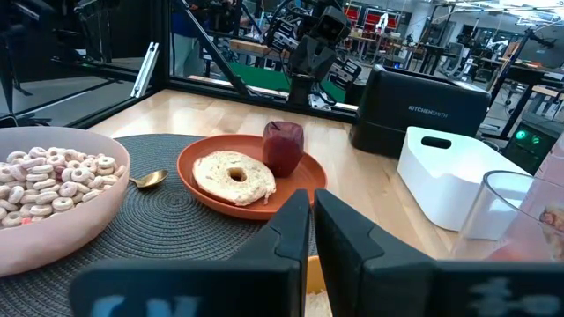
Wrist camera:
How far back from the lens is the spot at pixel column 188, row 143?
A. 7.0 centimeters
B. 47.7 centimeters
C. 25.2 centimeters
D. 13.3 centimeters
B
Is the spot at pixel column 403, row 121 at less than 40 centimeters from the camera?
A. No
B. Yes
A
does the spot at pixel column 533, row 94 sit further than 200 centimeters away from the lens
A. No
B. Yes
B
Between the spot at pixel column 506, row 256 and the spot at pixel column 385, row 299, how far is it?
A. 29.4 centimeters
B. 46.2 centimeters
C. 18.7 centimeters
A
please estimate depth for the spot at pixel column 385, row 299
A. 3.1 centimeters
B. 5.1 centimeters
B
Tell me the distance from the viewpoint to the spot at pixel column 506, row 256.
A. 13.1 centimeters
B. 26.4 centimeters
B
